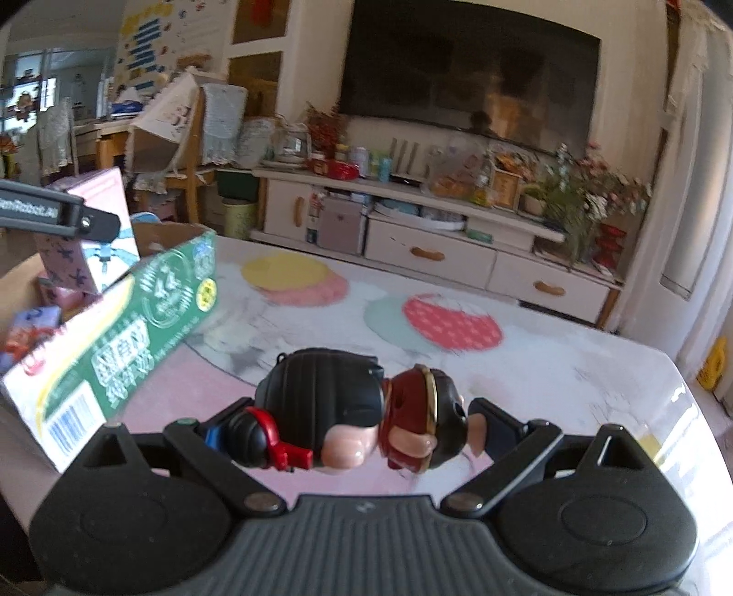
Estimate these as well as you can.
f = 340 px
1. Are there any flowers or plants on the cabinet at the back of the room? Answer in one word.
Yes
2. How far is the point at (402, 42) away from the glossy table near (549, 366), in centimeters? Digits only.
155.9
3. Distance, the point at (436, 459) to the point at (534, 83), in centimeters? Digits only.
164.1
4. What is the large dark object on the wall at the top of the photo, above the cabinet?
A television
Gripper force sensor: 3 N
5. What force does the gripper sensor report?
3 N
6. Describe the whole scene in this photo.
A gripper holds a toy figure with black and red parts above a shiny, pale table with coloured patterns. An open cardboard carton with small boxes inside sits at the left. Behind the table are a long low cabinet covered in household items and a large screen on the wall.
